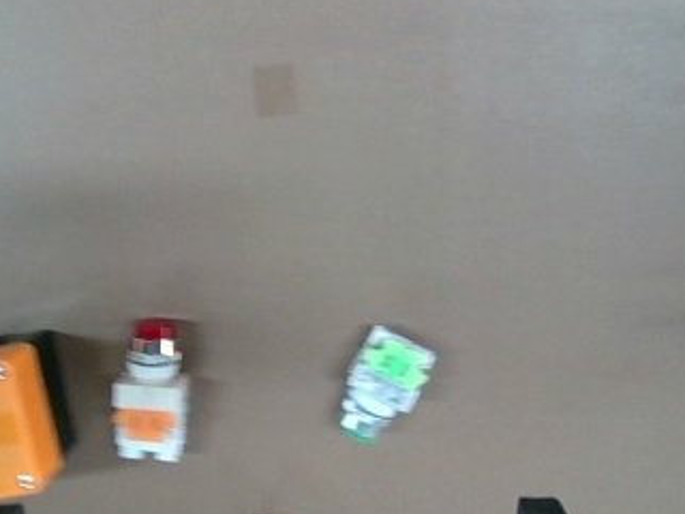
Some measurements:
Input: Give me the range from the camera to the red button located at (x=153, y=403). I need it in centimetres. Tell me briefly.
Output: Somewhere near 48.5 centimeters.
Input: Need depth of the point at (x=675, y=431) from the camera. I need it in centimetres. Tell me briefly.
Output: 51.1 centimeters.
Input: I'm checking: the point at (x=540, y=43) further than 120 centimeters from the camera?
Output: no
